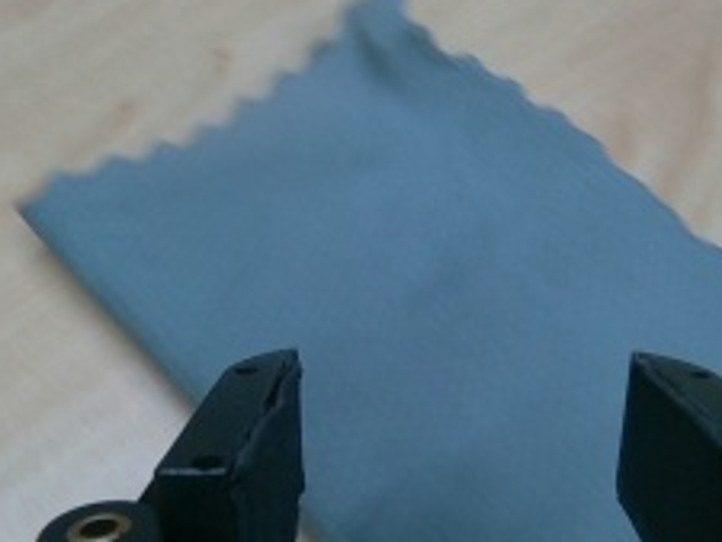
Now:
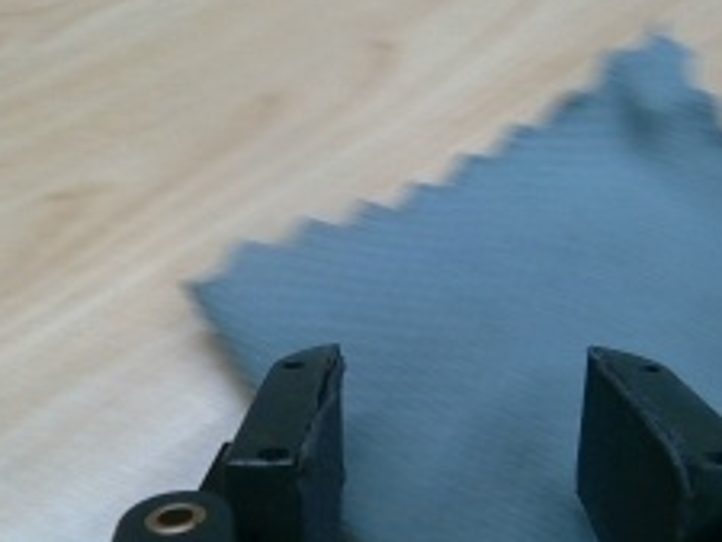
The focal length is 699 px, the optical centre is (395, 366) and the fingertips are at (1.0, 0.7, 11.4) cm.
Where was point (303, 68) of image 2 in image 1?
[151, 79]
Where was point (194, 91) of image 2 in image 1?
[61, 106]
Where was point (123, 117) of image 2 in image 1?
[2, 132]
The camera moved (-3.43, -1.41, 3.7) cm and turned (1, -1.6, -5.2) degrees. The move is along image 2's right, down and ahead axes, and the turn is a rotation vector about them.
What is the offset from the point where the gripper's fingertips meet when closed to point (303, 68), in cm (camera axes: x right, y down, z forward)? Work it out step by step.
Match in image 1: (151, 79)
Lens distortion: small
Corrected for the turn = (151, 79) rotated by (-1, 1.6, 5.2) degrees = (200, 76)
Parallax in x = 200 - 303 = -103 px
Pixels from centre = 200 - 395 = -195 px
Depth = (focal length × move right - pixels from centre × move ahead) / parallax = (699 × (-3.43) - (-195) × 3.7) / (-103) = (-2397.57 - (-721.5)) / (-103) = -1676.07 / (-103) = 16.3 cm
Right of the camera = (x - centre x) × depth / focal length = (303 - 395) × 16.3 / 699 = -2.1 cm
Down from the camera = (y - centre y) × depth / focal length = (68 - 366) × 16.3 / 699 = -6.9 cm
From the fingertips = (right, down, depth) - fingertips = (-2.1, -6.9, 16.3) - (1.0, 0.7, 11.4) = (-3.1, -7.6, 4.9) cm
Would closing now pinch that exact spot? no
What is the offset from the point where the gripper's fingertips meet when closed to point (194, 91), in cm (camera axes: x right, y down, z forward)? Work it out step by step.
Match in image 1: (61, 106)
Lens distortion: small
Corrected for the turn = (61, 106) rotated by (-1, 1.6, 5.2) degrees = (111, 95)
Parallax in x = 111 - 194 = -83 px
Pixels from centre = 111 - 395 = -284 px
Depth = (focal length × move right - pixels from centre × move ahead) / parallax = (699 × (-3.43) - (-284) × 3.7) / (-83) = (-2397.57 - (-1050.8)) / (-83) = -1346.77 / (-83) = 16.2 cm
Right of the camera = (x - centre x) × depth / focal length = (194 - 395) × 16.2 / 699 = -4.7 cm
Down from the camera = (y - centre y) × depth / focal length = (91 - 366) × 16.2 / 699 = -6.4 cm
From the fingertips = (right, down, depth) - fingertips = (-4.7, -6.4, 16.2) - (1.0, 0.7, 11.4) = (-5.7, -7.1, 4.8) cm
Would closing now pinch that exact spot? no
